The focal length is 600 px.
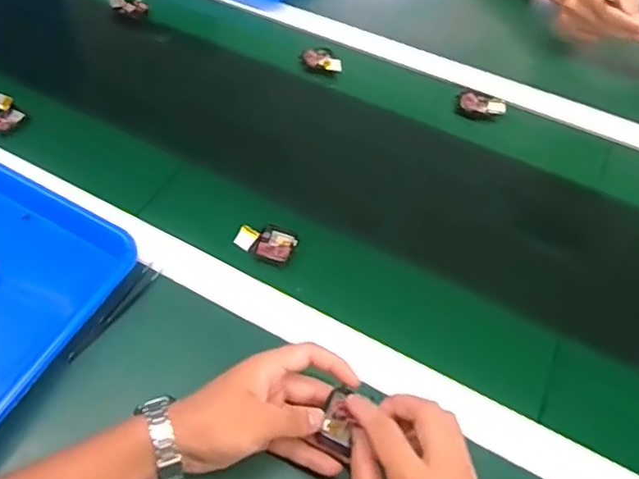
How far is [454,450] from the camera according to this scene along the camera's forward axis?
39.7 cm

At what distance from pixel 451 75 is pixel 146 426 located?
571 millimetres

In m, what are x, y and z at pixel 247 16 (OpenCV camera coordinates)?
(-0.099, -0.302, 0.786)

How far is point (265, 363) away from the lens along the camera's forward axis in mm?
438

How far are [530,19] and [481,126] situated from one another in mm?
295

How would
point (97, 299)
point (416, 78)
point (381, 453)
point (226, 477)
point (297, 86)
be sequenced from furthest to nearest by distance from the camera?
point (297, 86)
point (416, 78)
point (97, 299)
point (226, 477)
point (381, 453)

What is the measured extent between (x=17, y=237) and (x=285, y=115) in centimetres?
46.3

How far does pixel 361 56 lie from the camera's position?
760 millimetres

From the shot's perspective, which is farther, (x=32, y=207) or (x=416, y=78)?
(x=416, y=78)

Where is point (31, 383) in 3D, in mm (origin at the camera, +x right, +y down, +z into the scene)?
(-225, 113, 445)

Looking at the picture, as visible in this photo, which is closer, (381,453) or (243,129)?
(381,453)

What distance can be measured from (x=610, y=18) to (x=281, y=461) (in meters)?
0.660

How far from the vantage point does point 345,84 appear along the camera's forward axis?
0.766 meters

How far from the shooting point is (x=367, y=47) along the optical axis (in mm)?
775

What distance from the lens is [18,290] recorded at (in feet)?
1.675

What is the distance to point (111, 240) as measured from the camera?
0.524m

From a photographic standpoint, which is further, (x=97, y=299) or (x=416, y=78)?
(x=416, y=78)

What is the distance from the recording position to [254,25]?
2.581 feet

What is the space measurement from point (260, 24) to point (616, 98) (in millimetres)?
503

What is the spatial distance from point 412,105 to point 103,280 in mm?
451

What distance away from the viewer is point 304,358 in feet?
1.476

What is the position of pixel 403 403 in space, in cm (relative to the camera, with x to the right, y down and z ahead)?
(5.4, 11.1, 42.7)

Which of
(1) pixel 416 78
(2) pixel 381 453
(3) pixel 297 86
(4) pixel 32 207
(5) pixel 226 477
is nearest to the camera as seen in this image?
(2) pixel 381 453
